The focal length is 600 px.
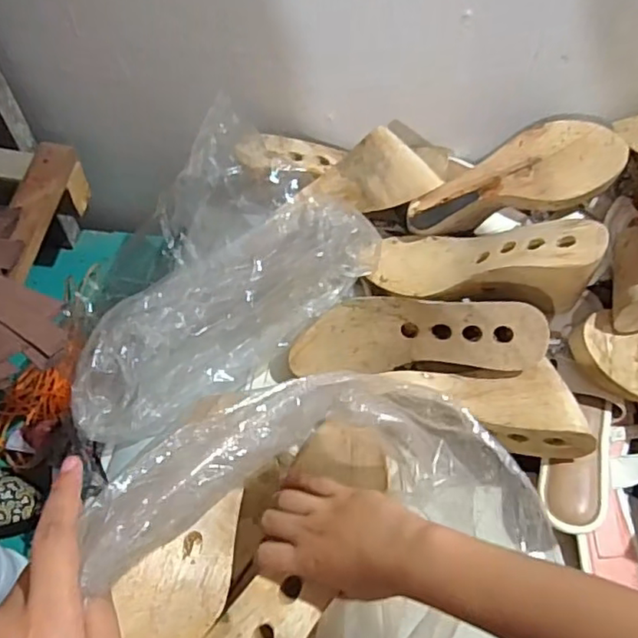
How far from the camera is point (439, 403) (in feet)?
1.24

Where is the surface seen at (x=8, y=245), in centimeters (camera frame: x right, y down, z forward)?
(-31.3, -6.8, 61.1)

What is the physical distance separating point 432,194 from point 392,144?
6.3 centimetres

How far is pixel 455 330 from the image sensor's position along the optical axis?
0.54 m

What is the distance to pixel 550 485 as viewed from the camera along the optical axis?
0.51 m

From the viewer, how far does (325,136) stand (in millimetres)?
723

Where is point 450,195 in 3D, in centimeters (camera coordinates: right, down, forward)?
(13.0, -11.6, 62.2)

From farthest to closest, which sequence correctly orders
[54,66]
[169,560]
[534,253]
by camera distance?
1. [54,66]
2. [534,253]
3. [169,560]

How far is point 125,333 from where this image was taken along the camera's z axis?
56.3cm

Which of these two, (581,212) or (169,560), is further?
(581,212)

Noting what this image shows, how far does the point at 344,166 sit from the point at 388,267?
0.369ft

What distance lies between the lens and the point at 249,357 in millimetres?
588

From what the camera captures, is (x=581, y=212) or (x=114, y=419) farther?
(x=581, y=212)

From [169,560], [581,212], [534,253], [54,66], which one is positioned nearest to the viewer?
[169,560]

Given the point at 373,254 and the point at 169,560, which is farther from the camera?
the point at 373,254

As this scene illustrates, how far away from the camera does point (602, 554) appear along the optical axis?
19.93 inches

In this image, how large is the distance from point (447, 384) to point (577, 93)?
331mm

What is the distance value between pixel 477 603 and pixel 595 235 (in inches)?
13.21

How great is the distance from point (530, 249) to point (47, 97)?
0.58m

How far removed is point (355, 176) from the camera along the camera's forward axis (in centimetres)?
63.9

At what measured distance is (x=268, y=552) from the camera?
1.323 feet

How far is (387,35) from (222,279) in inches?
11.15

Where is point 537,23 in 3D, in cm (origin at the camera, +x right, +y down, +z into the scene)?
(19.9, -26.1, 59.3)
